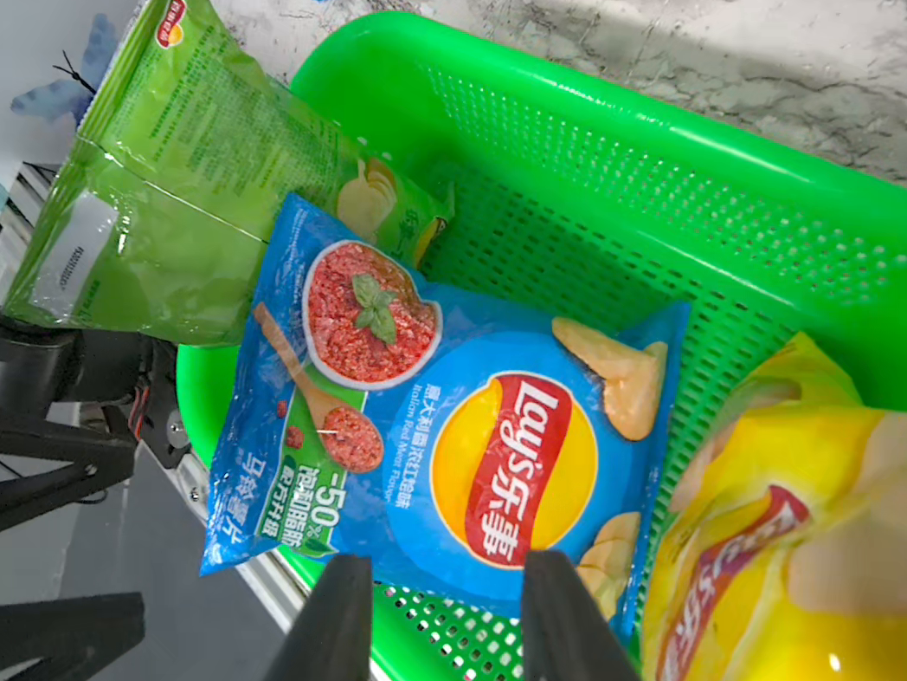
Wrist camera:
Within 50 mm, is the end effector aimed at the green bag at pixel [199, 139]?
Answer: No
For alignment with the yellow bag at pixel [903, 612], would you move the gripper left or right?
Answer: Right
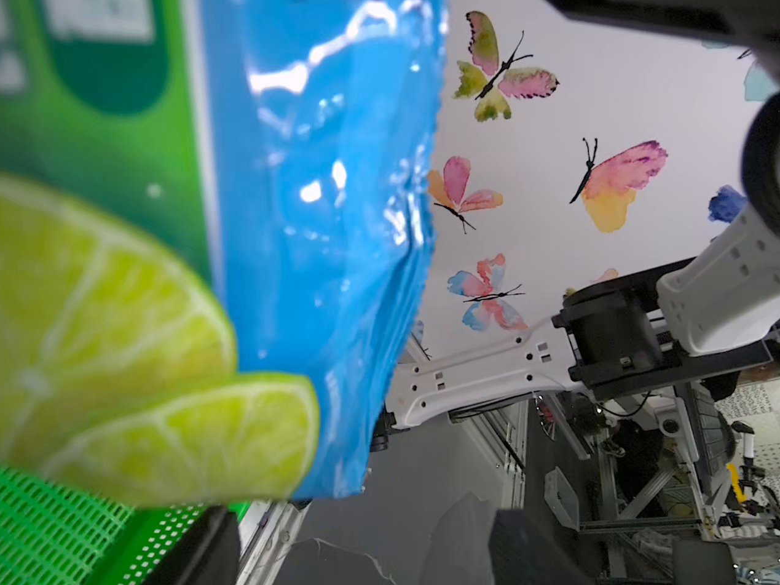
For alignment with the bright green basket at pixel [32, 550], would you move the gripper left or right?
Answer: Left
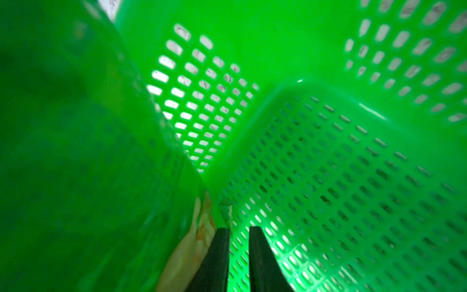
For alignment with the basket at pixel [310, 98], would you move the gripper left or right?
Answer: Right
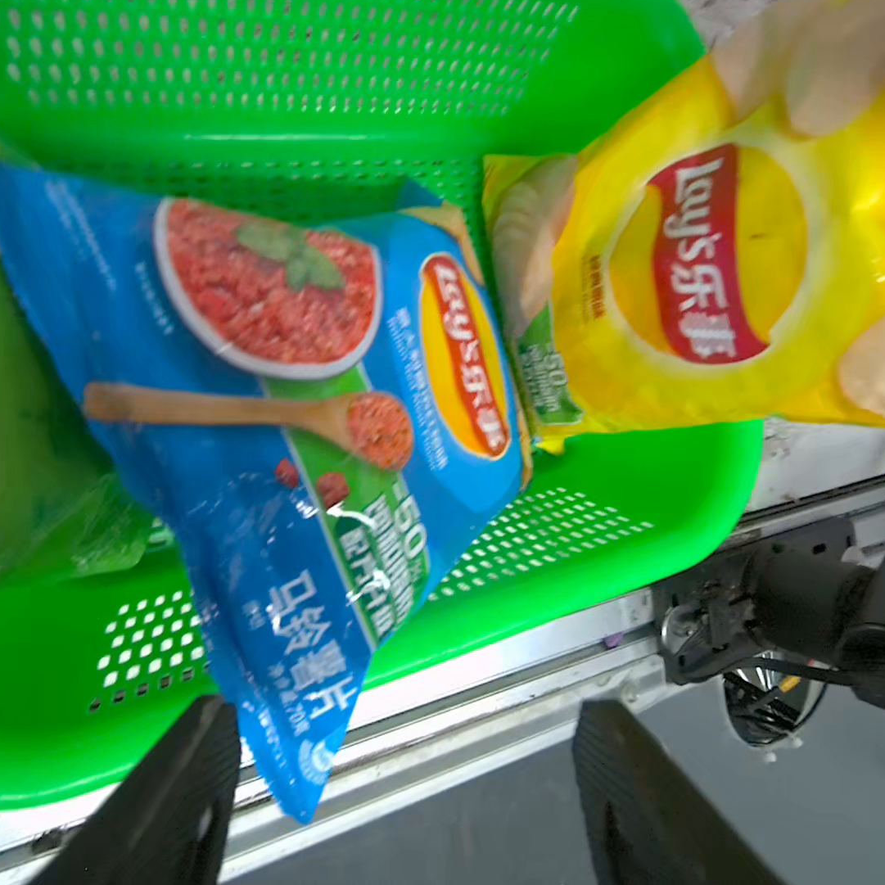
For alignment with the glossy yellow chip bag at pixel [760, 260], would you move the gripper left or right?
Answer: Right
